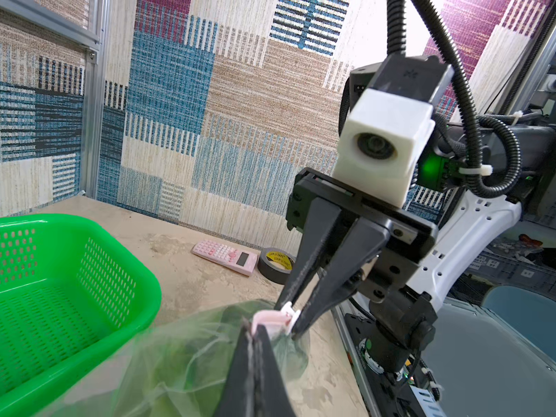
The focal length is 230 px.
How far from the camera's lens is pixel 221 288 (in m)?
0.470

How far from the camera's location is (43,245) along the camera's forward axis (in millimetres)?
325

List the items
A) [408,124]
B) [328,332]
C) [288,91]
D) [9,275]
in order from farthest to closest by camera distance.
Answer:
[288,91], [328,332], [9,275], [408,124]

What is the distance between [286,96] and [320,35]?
0.478 ft

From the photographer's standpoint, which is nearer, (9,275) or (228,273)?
(9,275)

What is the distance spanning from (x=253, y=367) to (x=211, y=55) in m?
0.654

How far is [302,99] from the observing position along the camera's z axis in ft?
1.962

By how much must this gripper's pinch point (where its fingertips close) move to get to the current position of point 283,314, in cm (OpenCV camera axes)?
(1.2, 0.8, 3.8)

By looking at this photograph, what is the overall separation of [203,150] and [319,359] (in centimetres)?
52.6

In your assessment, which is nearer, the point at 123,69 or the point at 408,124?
the point at 408,124

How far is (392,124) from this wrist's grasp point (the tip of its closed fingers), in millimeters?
104

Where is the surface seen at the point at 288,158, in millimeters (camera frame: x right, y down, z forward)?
(25, -130, 641)

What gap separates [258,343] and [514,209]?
482mm

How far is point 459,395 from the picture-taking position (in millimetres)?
450

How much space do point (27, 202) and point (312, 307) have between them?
27.26 inches

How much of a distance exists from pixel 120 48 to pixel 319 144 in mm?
565

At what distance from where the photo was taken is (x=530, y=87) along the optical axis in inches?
24.00

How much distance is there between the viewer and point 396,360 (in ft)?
1.335

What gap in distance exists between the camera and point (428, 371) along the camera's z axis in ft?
1.516

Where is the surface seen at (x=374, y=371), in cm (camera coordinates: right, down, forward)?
(15.7, 25.5, 41.5)

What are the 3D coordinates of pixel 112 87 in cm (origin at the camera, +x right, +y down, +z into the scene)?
(-44.4, -30.4, 57.3)

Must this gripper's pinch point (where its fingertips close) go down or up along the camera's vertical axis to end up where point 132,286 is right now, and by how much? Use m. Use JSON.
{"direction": "down", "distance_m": 0.050}

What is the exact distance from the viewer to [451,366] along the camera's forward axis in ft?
1.670

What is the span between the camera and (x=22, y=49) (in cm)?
38.9

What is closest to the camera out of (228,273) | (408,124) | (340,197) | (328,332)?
(408,124)

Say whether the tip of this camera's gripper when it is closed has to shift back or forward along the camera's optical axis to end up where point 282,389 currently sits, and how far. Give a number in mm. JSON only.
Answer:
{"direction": "back", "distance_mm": 31}

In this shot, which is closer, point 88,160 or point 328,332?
point 328,332
